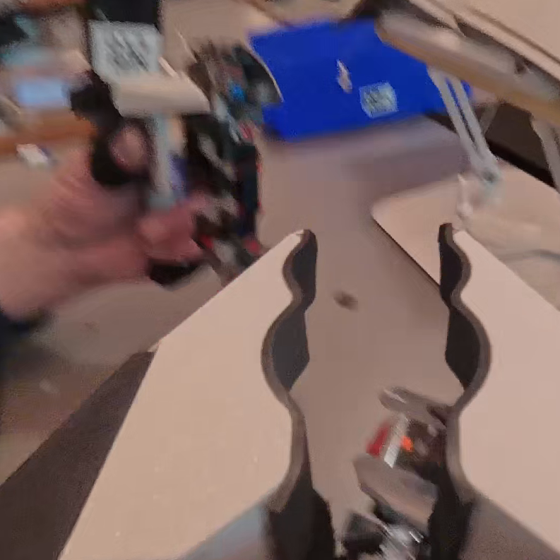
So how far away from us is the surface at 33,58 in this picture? 137.0cm
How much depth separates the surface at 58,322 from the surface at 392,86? 21.5cm
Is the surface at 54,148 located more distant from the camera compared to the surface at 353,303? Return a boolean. true
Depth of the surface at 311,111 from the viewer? 73.5cm
